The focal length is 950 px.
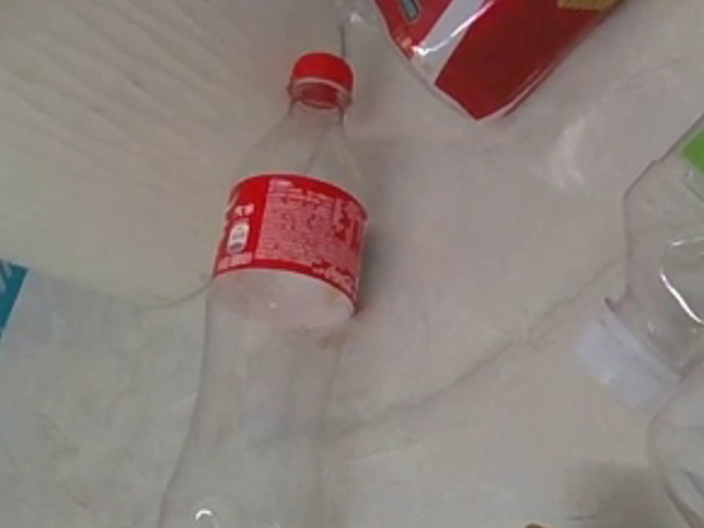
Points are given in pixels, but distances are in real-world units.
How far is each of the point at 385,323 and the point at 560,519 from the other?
5.12 inches

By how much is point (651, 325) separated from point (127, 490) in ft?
1.07

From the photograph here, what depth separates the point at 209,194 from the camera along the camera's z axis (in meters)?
0.48

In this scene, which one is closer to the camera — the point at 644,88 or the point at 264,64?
the point at 644,88

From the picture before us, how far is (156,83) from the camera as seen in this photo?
1.446ft

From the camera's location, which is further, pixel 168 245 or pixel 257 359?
pixel 168 245

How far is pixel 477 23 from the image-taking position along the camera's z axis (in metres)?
0.36

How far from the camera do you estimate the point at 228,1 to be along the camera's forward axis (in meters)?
0.46

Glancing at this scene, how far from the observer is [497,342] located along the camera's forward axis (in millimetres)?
361

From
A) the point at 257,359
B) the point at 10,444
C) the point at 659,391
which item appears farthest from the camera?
the point at 10,444

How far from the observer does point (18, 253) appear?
0.51 metres

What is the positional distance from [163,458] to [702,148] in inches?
13.06

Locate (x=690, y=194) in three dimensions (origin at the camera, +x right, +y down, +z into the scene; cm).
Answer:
(9.4, -1.9, 25.5)

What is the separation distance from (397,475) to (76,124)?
208mm

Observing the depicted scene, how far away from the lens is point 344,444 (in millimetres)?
400

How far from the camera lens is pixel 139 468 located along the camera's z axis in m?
0.51

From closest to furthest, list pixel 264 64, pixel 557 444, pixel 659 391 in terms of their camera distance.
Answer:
pixel 659 391
pixel 557 444
pixel 264 64

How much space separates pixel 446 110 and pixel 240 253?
0.393 feet

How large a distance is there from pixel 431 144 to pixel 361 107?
0.223 feet

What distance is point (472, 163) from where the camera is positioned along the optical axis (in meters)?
0.41

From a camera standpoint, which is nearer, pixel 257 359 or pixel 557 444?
pixel 557 444

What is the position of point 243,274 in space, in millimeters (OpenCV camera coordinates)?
(-43, 4, 398)

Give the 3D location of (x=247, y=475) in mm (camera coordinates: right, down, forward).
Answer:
(-38, 80, 371)
